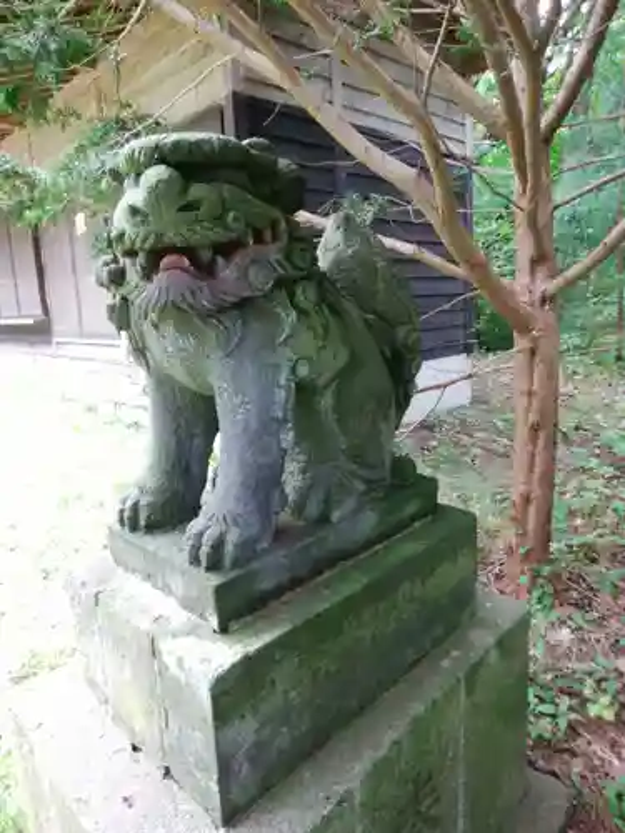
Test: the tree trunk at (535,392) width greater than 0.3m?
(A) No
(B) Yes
A
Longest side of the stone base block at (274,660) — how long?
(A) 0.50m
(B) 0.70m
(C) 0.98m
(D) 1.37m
B
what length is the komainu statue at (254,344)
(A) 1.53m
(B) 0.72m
B
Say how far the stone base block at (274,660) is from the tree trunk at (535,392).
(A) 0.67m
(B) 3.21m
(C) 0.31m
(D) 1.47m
D
